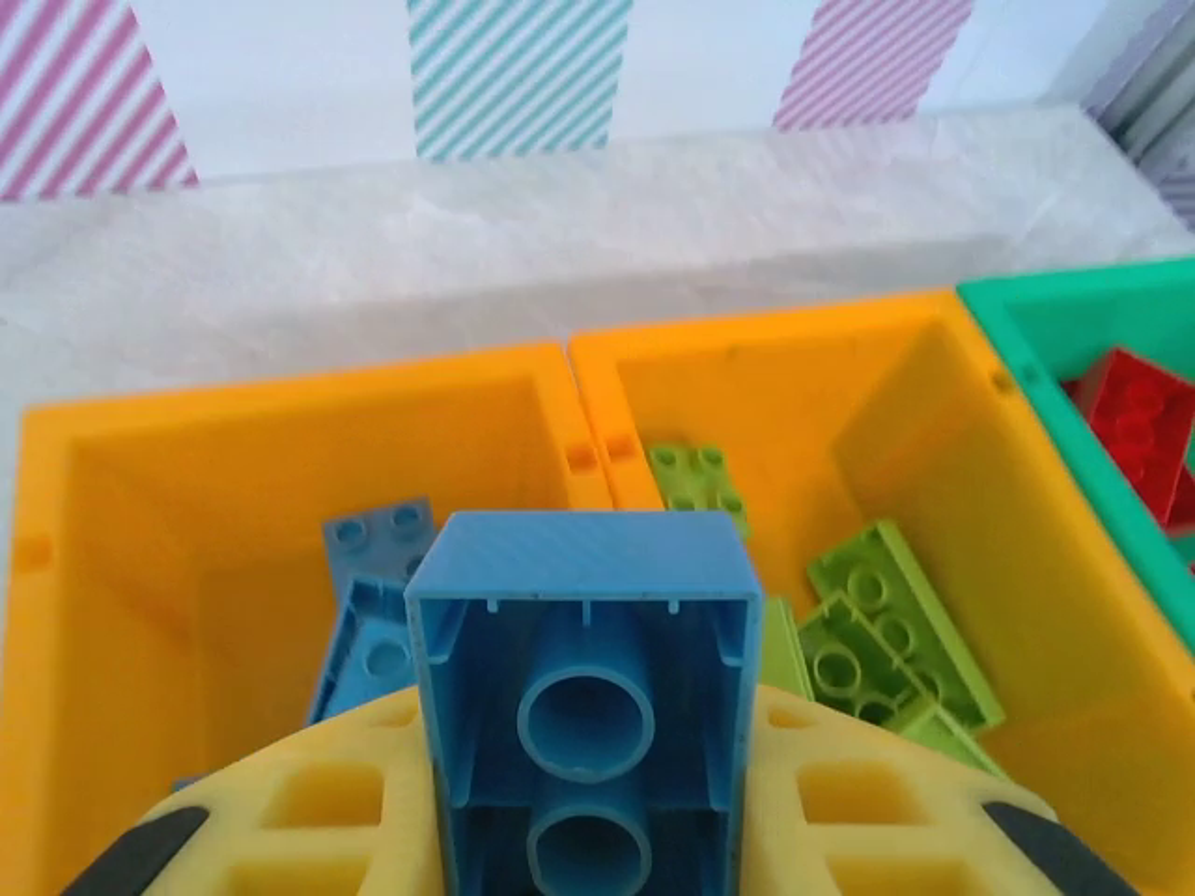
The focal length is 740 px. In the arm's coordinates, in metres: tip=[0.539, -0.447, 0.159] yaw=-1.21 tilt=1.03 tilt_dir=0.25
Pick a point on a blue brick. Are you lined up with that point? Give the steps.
Blue brick: at (585, 654)
Spot straight below the gripper: (593, 727)
Offset right in the image ≈ -0.007 m
Offset up in the image ≈ -0.001 m
Image right, in the arm's axes = (cos(yaw), sin(yaw)) = (cos(-1.21), sin(-1.21)) = (0.353, -0.936)
Image up, in the arm's axes = (-sin(yaw), cos(yaw)) = (0.936, 0.353)
Move = offset right × image right + offset up × image up = -0.007 × (0.353, -0.936) + (-0.001) × (0.936, 0.353) = (-0.003, 0.006) m
New position = tip + move = (0.539, -0.447) + (-0.003, 0.006) = (0.536, -0.441) m
Distance to move = √((-0.003)² + 0.006²) = 0.007 m
Lined up (within 0.02 m)? 0.007 < 0.02, so yes
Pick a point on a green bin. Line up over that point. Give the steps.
Green bin: at (1046, 320)
Spot straight below the gripper: (593, 727)
Offset right in the image ≈ 0.155 m
Offset up in the image ≈ 0.136 m
Image right, in the arm's axes = (cos(yaw), sin(yaw)) = (cos(-1.21), sin(-1.21)) = (0.353, -0.936)
Image up, in the arm's axes = (-sin(yaw), cos(yaw)) = (0.936, 0.353)
Move = offset right × image right + offset up × image up = 0.155 × (0.353, -0.936) + 0.136 × (0.936, 0.353) = (0.182, -0.097) m
New position = tip + move = (0.539, -0.447) + (0.182, -0.097) = (0.721, -0.544) m
Distance to move = √(0.182² + (-0.097)²) = 0.206 m
Lined up already (within 0.02 m)? 0.206 ≥ 0.02, so no
